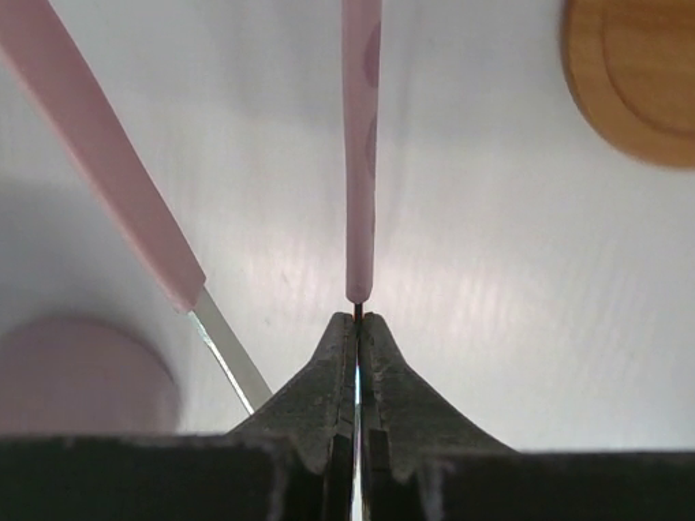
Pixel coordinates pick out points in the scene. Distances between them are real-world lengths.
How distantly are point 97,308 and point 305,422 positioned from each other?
0.174 meters

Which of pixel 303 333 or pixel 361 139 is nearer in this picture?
pixel 361 139

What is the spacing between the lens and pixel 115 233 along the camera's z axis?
0.215 m

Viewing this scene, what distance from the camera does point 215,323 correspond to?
228 millimetres

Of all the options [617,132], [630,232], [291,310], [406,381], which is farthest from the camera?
[291,310]

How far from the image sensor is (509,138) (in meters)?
0.189

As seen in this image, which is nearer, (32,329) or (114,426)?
(114,426)

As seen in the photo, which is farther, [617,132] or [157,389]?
[157,389]

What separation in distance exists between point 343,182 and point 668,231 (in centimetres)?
11.3

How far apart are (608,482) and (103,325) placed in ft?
0.741

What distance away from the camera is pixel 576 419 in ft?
0.769

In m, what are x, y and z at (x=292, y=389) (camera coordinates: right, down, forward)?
(-0.009, 0.021, 0.094)

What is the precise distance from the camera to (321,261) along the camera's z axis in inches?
8.40

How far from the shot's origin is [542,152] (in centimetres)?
19.0

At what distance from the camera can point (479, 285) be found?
0.212 m

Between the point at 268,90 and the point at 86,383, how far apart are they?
114 mm

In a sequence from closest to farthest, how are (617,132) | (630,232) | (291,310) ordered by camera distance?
1. (617,132)
2. (630,232)
3. (291,310)

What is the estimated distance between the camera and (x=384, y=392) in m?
0.093

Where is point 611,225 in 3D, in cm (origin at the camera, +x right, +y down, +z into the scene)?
(9.1, -1.2, 19.9)

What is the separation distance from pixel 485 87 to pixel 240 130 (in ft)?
0.263

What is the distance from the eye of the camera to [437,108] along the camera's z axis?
18.7 centimetres

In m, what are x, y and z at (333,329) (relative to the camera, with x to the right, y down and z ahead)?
(-0.003, 0.015, 0.129)

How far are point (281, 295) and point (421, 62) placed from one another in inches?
3.80
